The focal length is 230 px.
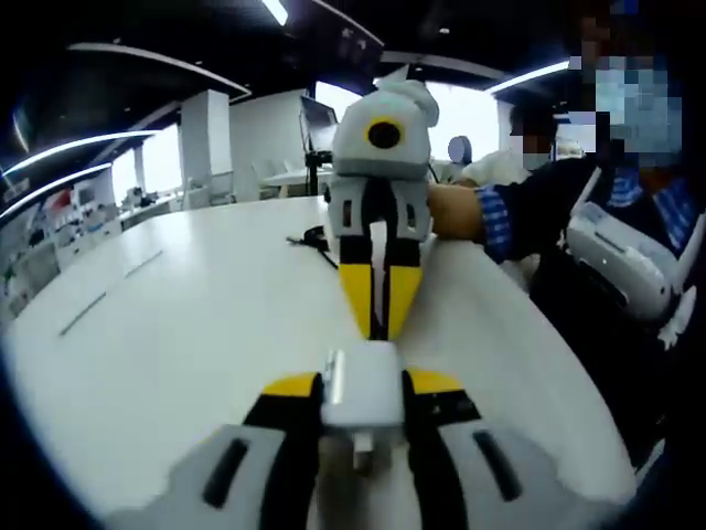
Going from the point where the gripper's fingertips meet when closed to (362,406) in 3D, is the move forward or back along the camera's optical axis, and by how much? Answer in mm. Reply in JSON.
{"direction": "back", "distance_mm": 50}

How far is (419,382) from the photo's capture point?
0.090 meters

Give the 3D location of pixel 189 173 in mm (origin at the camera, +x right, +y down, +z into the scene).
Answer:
(-3208, -1722, 3336)

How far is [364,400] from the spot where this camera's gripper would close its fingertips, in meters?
0.047

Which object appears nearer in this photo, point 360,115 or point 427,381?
point 427,381

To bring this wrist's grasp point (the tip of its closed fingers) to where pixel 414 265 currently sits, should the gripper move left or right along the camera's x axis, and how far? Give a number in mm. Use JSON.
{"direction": "right", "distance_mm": 40}

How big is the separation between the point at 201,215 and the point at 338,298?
0.696 meters

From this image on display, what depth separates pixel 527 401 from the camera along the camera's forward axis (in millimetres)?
93

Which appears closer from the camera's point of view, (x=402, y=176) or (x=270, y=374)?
(x=270, y=374)

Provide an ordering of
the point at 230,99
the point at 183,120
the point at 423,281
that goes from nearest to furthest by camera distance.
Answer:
the point at 423,281, the point at 183,120, the point at 230,99

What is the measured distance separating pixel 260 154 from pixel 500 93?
5.421 meters

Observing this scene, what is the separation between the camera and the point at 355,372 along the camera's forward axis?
92mm

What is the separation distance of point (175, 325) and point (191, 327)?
0.022 meters

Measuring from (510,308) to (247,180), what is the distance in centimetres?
535.3

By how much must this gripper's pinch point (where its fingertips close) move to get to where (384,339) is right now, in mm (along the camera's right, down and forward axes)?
(19, -5, 12)

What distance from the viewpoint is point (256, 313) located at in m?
0.189

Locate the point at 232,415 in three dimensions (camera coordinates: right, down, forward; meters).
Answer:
(-0.071, 0.086, 0.097)

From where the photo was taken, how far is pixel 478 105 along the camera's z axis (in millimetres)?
3645

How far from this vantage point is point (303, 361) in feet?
0.462

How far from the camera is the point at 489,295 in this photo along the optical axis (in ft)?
0.658

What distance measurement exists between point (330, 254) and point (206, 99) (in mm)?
4679

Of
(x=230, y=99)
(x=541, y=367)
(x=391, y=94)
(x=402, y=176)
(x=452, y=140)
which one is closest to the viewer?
(x=541, y=367)

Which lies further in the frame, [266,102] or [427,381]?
[266,102]

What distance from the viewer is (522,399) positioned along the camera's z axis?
9.6 cm

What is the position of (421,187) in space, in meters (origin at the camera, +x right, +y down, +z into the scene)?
(0.053, -0.063, 0.178)

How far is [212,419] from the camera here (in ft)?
0.302

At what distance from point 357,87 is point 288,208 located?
0.752 m
